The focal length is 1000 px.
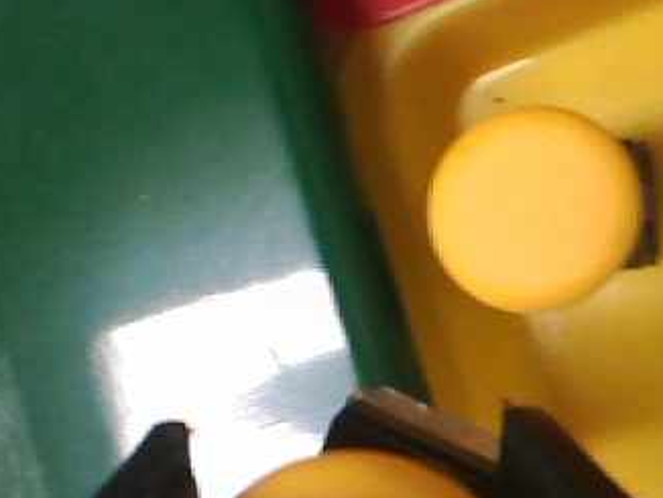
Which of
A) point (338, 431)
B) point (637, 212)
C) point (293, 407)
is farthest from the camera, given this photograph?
point (293, 407)

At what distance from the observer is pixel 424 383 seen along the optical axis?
20.6 centimetres

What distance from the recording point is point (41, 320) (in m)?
0.225

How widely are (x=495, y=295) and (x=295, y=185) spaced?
4.8 cm

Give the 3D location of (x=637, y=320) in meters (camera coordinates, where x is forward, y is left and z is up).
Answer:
(0.250, -0.076, -0.018)

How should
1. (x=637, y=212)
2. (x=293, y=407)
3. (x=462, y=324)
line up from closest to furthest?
(x=637, y=212), (x=293, y=407), (x=462, y=324)

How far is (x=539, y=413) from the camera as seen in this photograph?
0.372ft

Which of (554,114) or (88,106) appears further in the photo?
(88,106)

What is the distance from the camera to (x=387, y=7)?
234 mm

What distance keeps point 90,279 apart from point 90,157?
0.027 meters

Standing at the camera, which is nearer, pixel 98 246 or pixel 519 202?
pixel 519 202

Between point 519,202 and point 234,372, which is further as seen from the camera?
point 234,372

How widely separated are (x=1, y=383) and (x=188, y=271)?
0.176ft

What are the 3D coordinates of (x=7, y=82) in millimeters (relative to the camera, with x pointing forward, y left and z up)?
(227, 73, 38)

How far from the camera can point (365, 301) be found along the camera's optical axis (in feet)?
0.661

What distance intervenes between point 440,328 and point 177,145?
0.071m

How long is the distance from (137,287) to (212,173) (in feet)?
0.099

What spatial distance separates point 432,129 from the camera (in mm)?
248

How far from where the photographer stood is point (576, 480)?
0.094 meters

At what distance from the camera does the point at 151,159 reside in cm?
21.4

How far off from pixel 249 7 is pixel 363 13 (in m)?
0.038

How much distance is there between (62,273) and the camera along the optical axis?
223 mm

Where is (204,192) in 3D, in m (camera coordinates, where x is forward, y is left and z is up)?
(0.210, 0.027, 0.012)
